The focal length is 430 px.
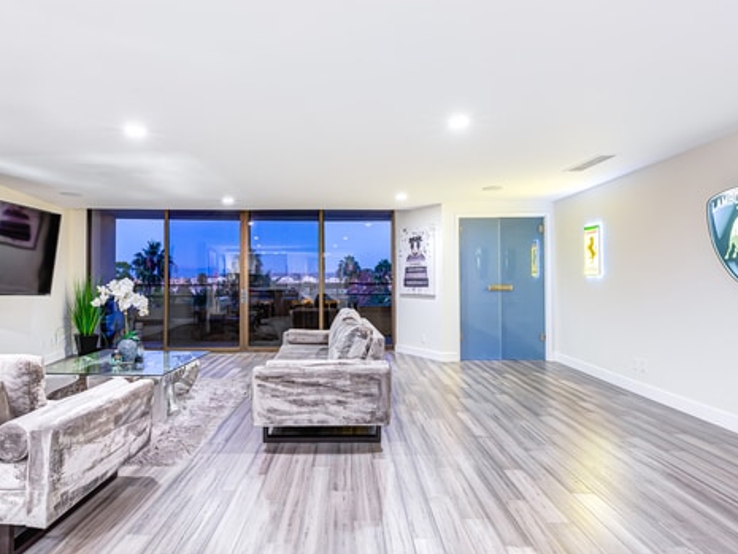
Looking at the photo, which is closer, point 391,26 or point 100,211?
point 391,26

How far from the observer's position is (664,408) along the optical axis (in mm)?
4316

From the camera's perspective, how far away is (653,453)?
3241 millimetres

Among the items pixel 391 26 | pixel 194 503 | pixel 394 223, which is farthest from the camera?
pixel 394 223

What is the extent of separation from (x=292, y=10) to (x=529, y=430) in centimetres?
342

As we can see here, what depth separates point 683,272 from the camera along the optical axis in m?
4.24

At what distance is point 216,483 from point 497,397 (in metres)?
3.02

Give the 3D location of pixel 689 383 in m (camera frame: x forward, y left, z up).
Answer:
(4.18, -2.86, -0.96)

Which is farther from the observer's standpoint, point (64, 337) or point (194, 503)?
point (64, 337)

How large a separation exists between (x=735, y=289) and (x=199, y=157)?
4.68 m

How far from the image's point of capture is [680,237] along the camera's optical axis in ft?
14.0

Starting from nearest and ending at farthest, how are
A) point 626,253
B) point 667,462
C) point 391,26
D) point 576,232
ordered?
point 391,26, point 667,462, point 626,253, point 576,232

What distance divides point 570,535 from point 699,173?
11.3 ft

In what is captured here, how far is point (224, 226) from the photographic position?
7.12 m

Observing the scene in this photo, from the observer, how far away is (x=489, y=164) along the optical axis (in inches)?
174

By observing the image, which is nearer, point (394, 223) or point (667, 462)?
point (667, 462)

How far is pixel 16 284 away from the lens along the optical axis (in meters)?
4.52

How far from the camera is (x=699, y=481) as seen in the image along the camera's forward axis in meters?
2.81

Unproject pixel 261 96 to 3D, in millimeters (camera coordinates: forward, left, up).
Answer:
(2628, 690, 1137)

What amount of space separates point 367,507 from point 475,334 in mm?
4553

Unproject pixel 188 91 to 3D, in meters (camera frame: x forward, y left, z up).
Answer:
(2.52, 1.12, 1.14)

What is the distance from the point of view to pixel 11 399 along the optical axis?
1.94 meters

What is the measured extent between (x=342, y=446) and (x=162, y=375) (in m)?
1.70
